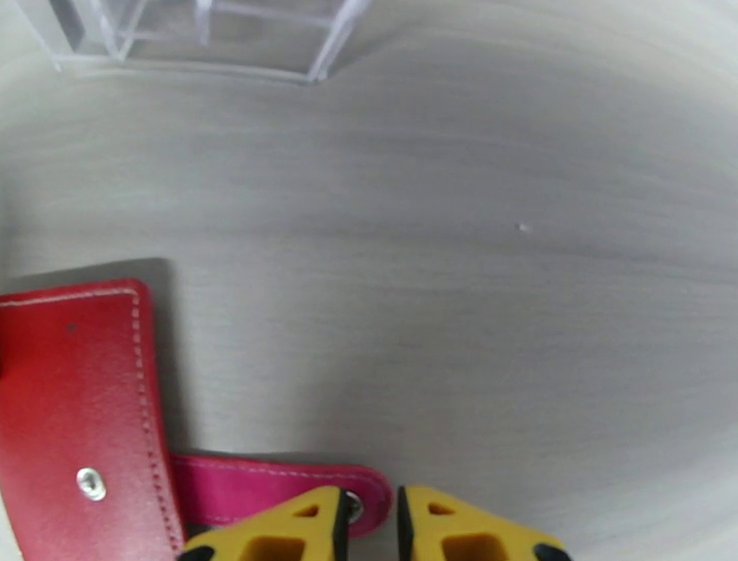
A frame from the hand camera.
### For this image, determine the depth of point 262,355.
A: 9.8 centimeters
B: 5.2 centimeters
C: 18.6 centimeters
A

### the depth at point 215,396?
A: 9.8 centimeters
B: 4.7 centimeters
A

### Find the depth of point 736,277.
A: 4.5 centimeters
B: 9.8 centimeters
B

